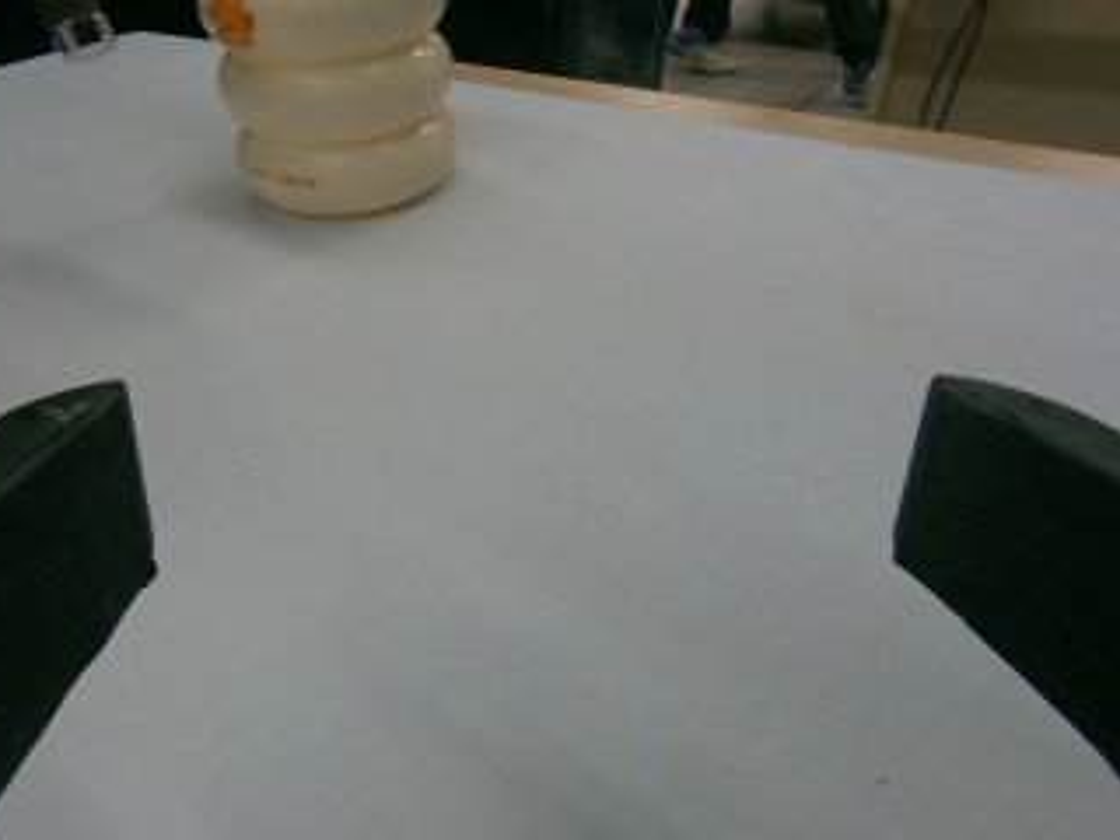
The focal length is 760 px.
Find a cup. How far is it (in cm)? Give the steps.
Location: (341, 106)
Opposite edges: (229, 108), (442, 108)
Apparent span = 442 - 229 = 213 px
Physical span: about 9.0 cm
Distance = focal length * physical span / apparent span = 760 * 9.0 / 213 = 32.1 cm
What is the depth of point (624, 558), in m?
0.183
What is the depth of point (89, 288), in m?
0.304
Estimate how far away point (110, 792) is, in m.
0.145
